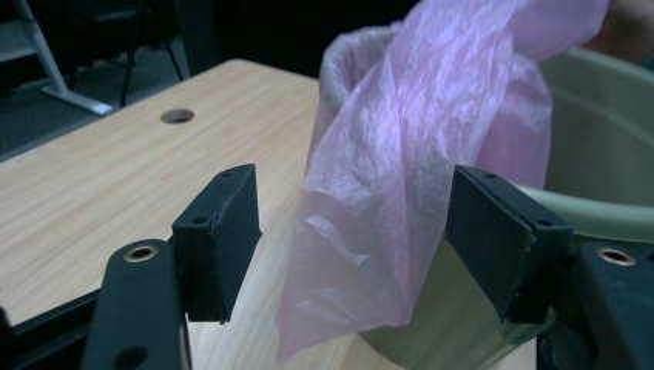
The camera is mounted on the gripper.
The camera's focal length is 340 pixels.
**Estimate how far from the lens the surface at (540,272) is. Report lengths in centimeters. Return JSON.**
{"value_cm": 6.8}

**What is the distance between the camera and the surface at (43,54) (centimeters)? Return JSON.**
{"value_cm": 169.6}

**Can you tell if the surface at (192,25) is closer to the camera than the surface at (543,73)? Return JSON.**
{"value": false}

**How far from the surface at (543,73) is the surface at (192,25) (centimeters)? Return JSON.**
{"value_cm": 151.5}

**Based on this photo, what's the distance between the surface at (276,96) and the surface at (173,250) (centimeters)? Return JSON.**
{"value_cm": 55.3}

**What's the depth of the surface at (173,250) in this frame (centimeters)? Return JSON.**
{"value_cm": 7.2}

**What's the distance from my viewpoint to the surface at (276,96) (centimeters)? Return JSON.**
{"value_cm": 59.4}

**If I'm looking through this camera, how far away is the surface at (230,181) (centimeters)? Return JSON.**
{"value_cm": 9.3}

